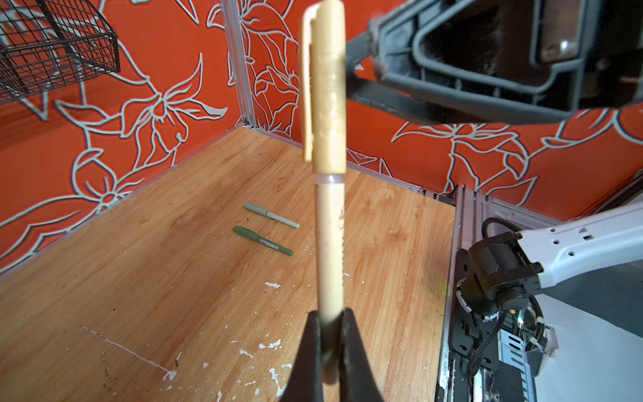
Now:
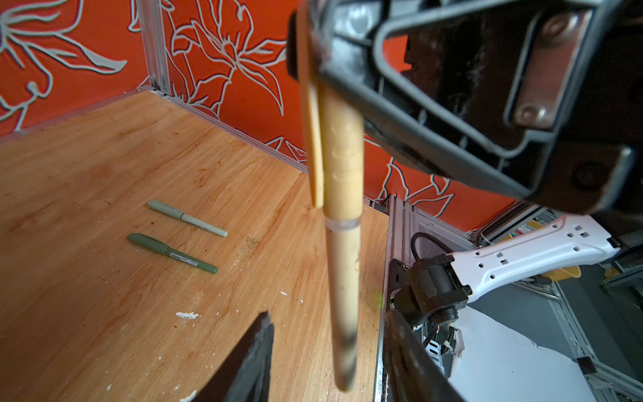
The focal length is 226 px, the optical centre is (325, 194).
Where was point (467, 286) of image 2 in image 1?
[537, 264]
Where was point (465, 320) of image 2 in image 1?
[560, 317]
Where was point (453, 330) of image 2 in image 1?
[543, 327]
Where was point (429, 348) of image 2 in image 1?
[508, 342]
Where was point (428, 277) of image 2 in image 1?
[489, 255]
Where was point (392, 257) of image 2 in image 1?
[459, 248]
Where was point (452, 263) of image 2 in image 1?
[519, 241]
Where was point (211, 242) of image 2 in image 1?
[288, 232]
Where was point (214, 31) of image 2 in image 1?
[282, 69]
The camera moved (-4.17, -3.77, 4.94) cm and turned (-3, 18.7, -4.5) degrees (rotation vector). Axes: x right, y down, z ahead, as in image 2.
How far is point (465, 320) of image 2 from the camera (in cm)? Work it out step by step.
In image 1: (560, 317)
Lens distortion: small, but non-square pixels can throw off triangulation
Depth by eye ≈ 47.5 cm
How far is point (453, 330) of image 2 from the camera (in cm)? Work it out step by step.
In image 1: (543, 327)
Lens distortion: small, but non-square pixels can throw off triangulation
Depth by eye ≈ 44.6 cm
